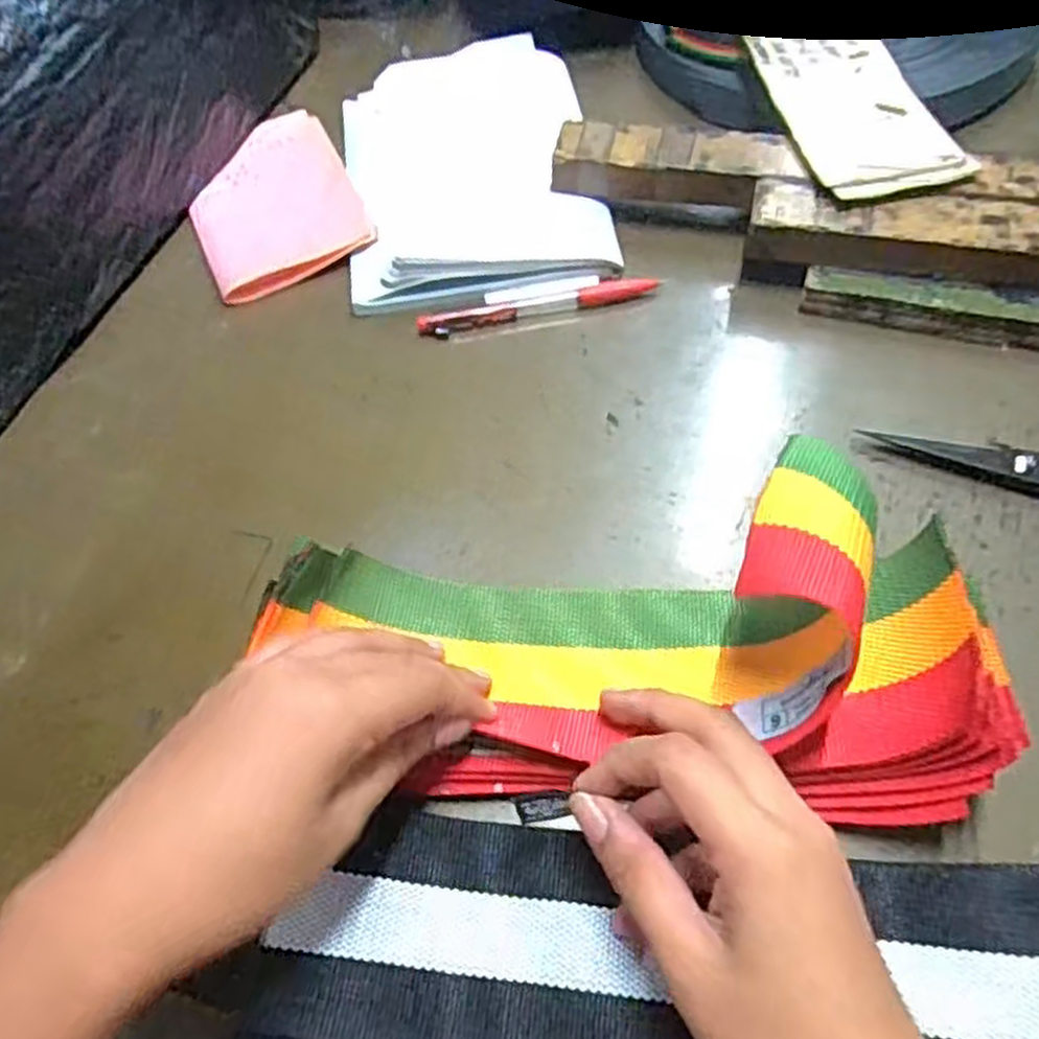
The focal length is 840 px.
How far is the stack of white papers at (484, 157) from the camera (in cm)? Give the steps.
Opposite edges: (349, 299), (620, 243)
Real span ≈ 17.4 cm
Apparent span = √((620 - 349)² + (299 - 243)²) = 277 px
Depth = focal length · real span / apparent span = 840 · 17.4 / 277 = 52.8 cm
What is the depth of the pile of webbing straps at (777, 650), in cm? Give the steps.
Opposite edges: (251, 625), (1010, 680)
Real span ≈ 28.7 cm
Apparent span = √((1010 - 251)² + (680 - 625)²) = 761 px
Depth = focal length · real span / apparent span = 840 · 28.7 / 761 = 31.7 cm
